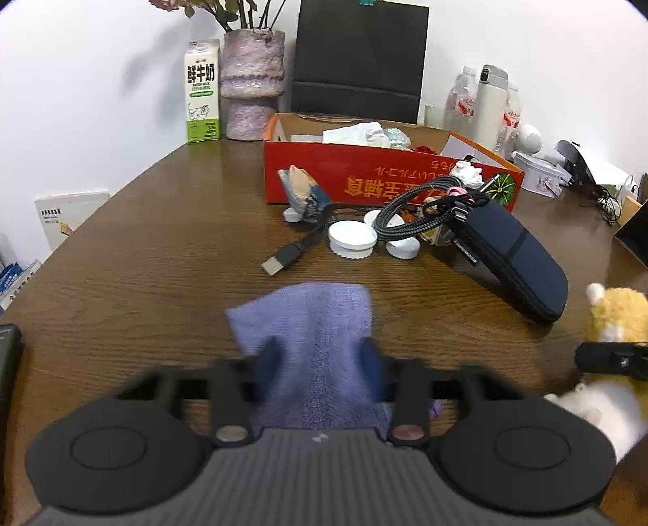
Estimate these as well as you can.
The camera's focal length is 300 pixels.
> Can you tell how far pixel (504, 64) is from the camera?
around 0.510 m
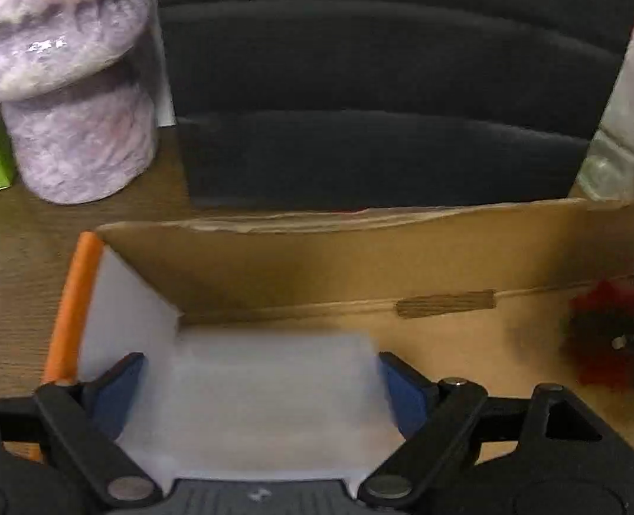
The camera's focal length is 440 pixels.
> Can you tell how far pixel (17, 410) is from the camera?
around 0.078 m
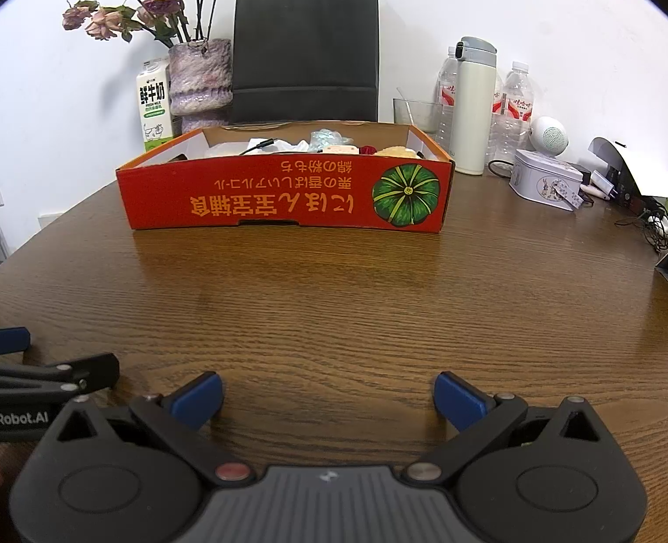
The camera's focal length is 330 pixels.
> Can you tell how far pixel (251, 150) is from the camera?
around 0.406 m
